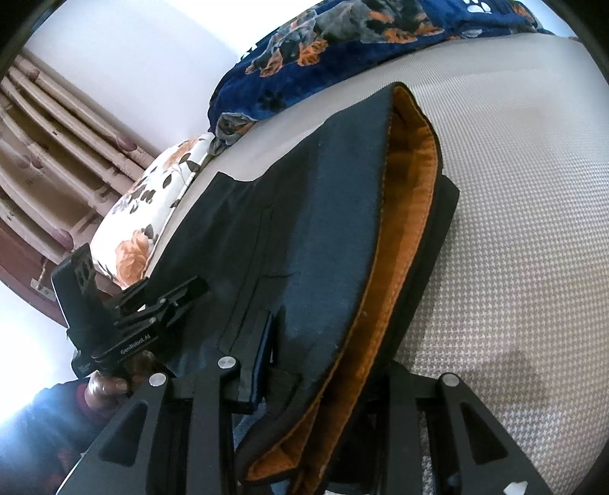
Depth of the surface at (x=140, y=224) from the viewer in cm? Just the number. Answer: 57.7
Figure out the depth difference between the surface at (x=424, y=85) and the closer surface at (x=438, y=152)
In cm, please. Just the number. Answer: 9.6
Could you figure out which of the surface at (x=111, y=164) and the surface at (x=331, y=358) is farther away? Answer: surface at (x=111, y=164)
